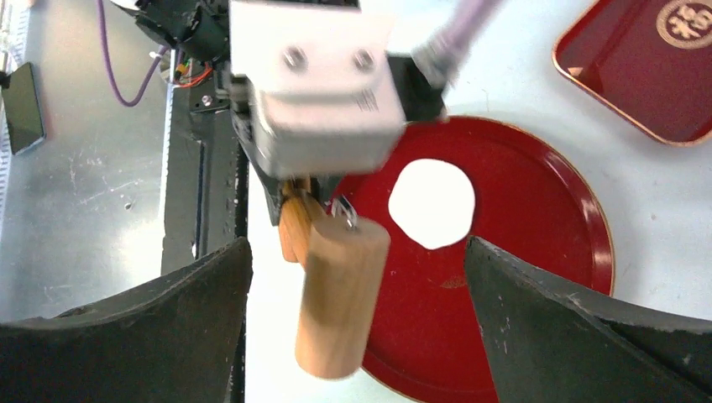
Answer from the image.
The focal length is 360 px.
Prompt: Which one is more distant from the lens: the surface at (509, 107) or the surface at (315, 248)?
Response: The surface at (509, 107).

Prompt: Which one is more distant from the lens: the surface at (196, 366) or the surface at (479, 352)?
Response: The surface at (479, 352).

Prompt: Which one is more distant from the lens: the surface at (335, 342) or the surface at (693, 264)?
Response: The surface at (693, 264).

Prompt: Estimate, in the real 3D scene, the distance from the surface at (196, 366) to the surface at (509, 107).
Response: 15.8 in.

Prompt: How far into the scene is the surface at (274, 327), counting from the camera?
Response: 17.6 in.

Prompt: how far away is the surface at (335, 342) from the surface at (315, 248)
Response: 1.6 in.

